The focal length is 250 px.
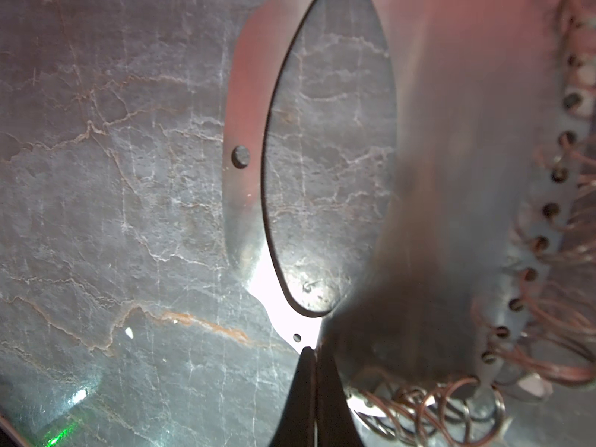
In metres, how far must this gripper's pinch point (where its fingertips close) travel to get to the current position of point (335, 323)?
0.016

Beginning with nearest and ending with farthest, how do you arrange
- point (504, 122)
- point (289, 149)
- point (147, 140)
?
point (504, 122) < point (289, 149) < point (147, 140)

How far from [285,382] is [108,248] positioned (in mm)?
120

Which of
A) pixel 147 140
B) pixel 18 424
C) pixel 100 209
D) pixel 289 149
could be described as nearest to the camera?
pixel 289 149

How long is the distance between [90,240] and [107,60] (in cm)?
9.3

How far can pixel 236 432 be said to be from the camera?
5.23 inches

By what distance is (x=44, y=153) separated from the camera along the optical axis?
15.9 cm

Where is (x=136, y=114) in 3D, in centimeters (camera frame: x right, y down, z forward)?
(-7.9, -5.0, 12.7)

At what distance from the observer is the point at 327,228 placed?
0.323 feet

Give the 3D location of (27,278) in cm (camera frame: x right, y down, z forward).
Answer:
(-18.8, 3.6, 18.7)

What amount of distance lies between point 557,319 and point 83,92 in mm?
225

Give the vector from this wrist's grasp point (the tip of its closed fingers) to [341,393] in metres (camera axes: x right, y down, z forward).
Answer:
(0.006, -0.003, -0.023)

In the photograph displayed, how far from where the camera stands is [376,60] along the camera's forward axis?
83mm

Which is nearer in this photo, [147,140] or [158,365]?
[147,140]

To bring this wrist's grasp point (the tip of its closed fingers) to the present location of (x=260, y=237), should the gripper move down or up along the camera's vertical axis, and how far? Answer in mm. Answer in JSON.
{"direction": "up", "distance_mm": 43}

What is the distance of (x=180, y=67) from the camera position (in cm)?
11.3

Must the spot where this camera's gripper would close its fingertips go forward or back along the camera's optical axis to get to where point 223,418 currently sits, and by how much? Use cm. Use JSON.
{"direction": "forward", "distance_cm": 3.9}

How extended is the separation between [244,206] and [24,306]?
20.2 centimetres

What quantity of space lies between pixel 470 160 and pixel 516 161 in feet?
0.041

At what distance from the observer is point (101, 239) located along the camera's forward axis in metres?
0.151

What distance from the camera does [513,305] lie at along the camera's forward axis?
0.078 m

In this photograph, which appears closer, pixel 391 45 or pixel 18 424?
pixel 391 45

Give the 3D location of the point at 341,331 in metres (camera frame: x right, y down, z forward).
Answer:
(0.018, 0.041, 0.102)

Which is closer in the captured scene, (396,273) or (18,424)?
(396,273)

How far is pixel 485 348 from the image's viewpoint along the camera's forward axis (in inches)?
3.27

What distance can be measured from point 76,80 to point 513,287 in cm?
21.6

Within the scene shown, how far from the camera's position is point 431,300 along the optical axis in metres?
0.087
